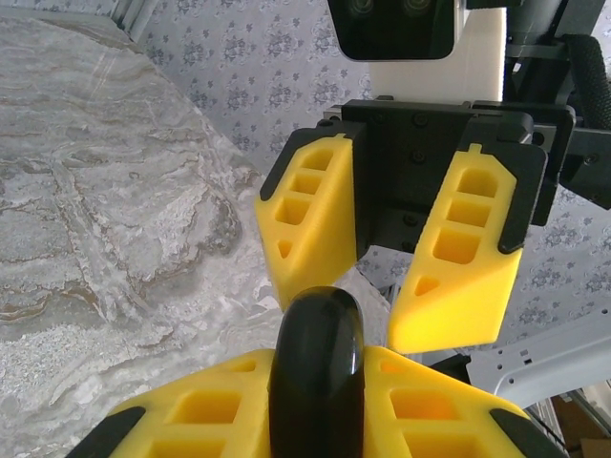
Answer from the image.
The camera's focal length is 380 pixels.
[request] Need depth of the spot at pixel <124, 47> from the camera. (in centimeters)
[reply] Close to 62.7 cm.
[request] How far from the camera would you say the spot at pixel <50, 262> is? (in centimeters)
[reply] Close to 33.8 cm.
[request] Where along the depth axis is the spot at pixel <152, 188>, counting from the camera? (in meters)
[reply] Roughly 0.478 m.
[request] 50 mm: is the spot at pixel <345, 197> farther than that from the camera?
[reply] yes
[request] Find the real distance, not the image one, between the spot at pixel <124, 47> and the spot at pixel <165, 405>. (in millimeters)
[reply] ~713 mm
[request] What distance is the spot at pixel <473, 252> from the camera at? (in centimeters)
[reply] The spot at pixel <473, 252> sits about 9.5 cm away.
